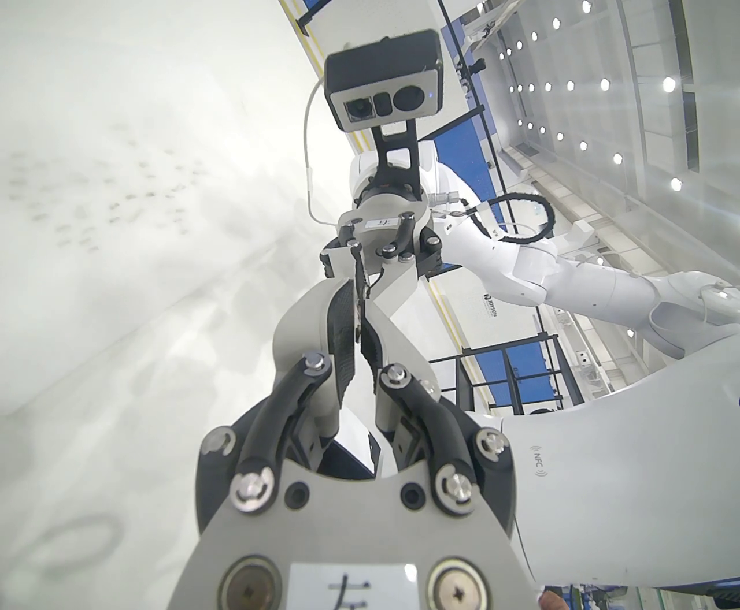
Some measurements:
Between the point at (328, 224) and the point at (520, 111), the greater distance from the camera belongs to the point at (520, 111).
Between the point at (167, 533) and the point at (500, 99), the distance is 293.0 inches.
Between the point at (161, 278) and the point at (265, 391), the one that lies farther from the camera is the point at (265, 391).
The distance between the lens and the point at (587, 138) is 189.6 inches.
The real-world distance between the point at (587, 138) and the point at (520, 111) is approximately 57.4 inches.
The 3D distance between the point at (265, 391) and the point at (161, 278) comes to 5.0 inches.
Along the camera's viewing axis, the point at (500, 99) is 212.7 inches out.
The distance between the lens and the point at (167, 533) is 6.3 inches.
